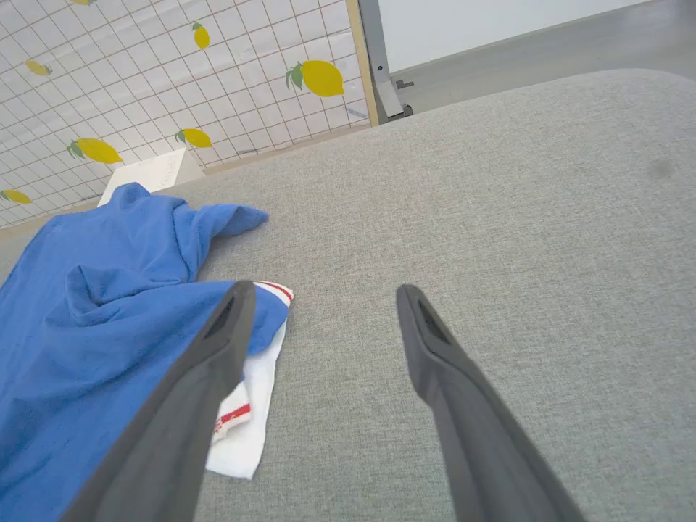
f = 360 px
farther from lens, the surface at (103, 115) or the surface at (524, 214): The surface at (103, 115)
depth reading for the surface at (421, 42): 899 millimetres
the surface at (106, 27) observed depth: 626 millimetres
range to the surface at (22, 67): 653 millimetres
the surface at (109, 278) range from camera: 252 millimetres
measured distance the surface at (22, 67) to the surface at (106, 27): 219 millimetres
